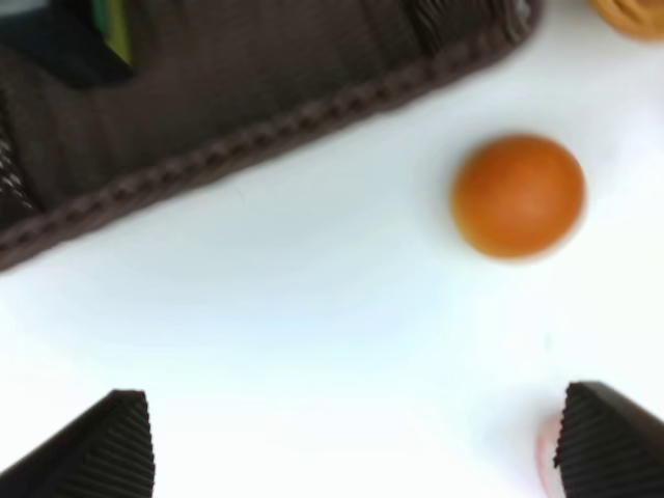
Question: In this picture, how far from the camera is the spot at pixel 422,402?
[a] 52.4 centimeters
[b] 34.0 centimeters
Answer: [b]

Question: In this picture, how far from the camera is the spot at pixel 113,213?
[a] 14.1 centimeters
[b] 25.6 centimeters
Answer: [b]

Question: In this picture, how far from the camera is the spot at pixel 468,332?
[a] 34.0 centimeters
[b] 60.6 centimeters
[c] 10.6 centimeters
[d] 19.0 centimeters
Answer: [a]

Question: In this picture, how far from the camera is the spot at pixel 197,72?
[a] 35.2 centimeters
[b] 21.5 centimeters
Answer: [a]

Question: In this picture, how far from the camera is the spot at pixel 356,304?
[a] 61.8 centimeters
[b] 19.2 centimeters
[c] 34.5 centimeters
Answer: [c]

Question: In this picture, how far from the camera is the spot at pixel 87,201?
[a] 75.9 centimeters
[b] 15.1 centimeters
[c] 44.3 centimeters
[d] 25.8 centimeters
Answer: [d]

Question: Distance from the spot at pixel 113,213 to the spot at pixel 422,402?
[a] 11.6 centimeters
[b] 18.8 centimeters
Answer: [b]

Question: Using depth, how far is the spot at pixel 468,332 from the spot at pixel 383,333?
[a] 1.1 centimeters
[b] 9.4 centimeters
[c] 2.2 centimeters
[d] 4.5 centimeters
Answer: [d]

